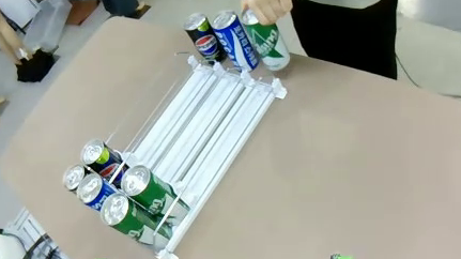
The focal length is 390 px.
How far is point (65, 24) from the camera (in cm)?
328.3
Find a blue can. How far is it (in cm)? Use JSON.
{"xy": [93, 192], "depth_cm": 59.1}
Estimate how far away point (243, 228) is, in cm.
62.1
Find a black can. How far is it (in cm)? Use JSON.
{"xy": [198, 27], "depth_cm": 75.4}
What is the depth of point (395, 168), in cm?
57.1
